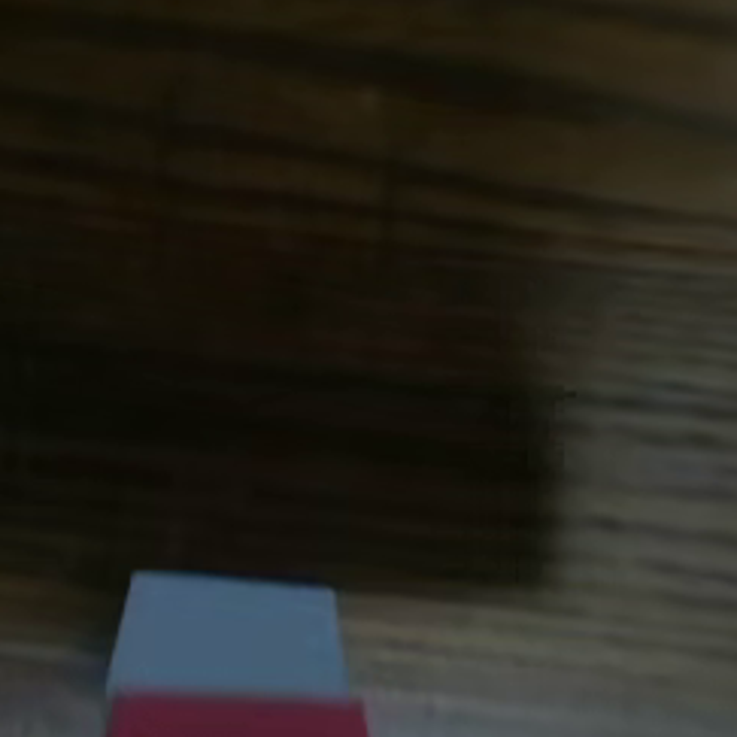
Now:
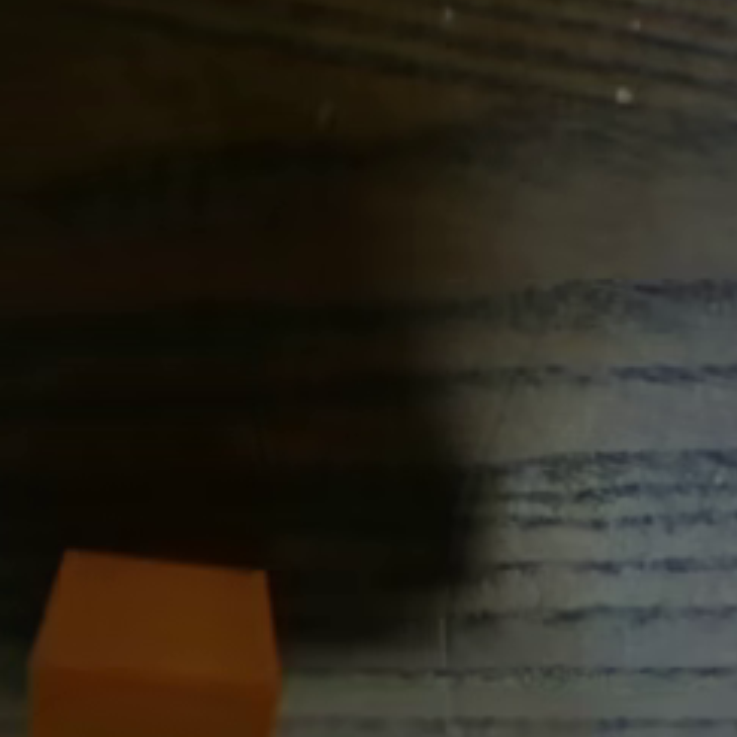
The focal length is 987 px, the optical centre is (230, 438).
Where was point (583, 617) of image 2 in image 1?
out of view
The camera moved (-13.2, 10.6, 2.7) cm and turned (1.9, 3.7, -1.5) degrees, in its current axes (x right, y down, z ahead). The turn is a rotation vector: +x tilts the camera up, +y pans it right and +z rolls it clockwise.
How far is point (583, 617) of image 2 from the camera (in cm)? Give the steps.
Match in image 1: out of view, so can't triangulate
Depth by eye: about 12.6 cm
